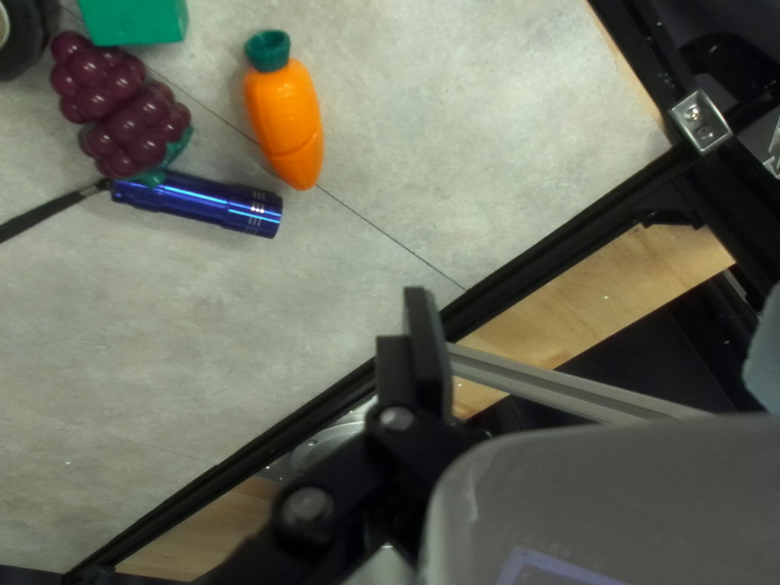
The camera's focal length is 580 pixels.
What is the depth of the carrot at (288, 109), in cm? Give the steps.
Real size: about 3.4 cm
Opposite edges: (248, 119), (318, 102)
Size in the image = sqrt((318 - 248)^2 + (119 - 102)^2) = 72 px
Distance = focal length * real size / size in the image = 580 * 3.4 / 72 = 27.4 cm
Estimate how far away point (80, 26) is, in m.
0.253
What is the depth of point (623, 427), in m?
0.082
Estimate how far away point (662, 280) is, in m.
0.451
